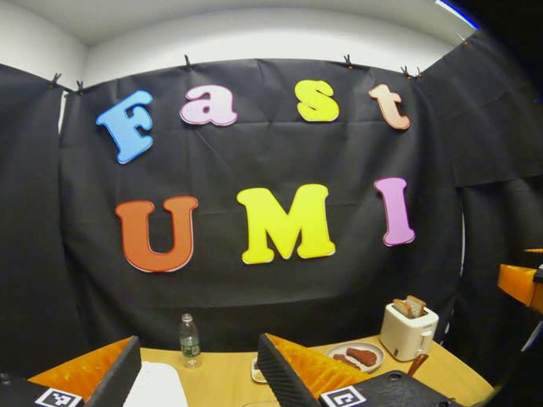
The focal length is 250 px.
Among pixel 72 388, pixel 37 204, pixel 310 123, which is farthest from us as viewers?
pixel 310 123

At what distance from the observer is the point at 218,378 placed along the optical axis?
52.9cm

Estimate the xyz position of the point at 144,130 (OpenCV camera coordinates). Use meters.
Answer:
(-0.503, -0.360, 0.899)

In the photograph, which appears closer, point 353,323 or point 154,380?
point 154,380

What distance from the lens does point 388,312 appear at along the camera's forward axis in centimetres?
66.3

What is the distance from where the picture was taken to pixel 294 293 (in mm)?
833

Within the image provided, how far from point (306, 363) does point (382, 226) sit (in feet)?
2.920

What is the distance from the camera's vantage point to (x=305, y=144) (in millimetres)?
955

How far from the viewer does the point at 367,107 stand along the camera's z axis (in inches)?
38.96

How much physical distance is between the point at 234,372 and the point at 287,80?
4.217ft

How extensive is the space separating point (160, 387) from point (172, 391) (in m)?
0.027

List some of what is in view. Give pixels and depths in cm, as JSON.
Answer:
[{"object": "counter", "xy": [216, 398], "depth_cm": 42.9}]

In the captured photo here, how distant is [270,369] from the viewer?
10.7 cm

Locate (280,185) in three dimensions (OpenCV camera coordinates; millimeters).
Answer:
(33, -75, 915)

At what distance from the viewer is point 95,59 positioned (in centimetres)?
105.7

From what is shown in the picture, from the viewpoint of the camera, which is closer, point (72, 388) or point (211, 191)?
point (72, 388)

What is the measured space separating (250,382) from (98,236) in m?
0.788

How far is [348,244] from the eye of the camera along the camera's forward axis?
0.882 metres
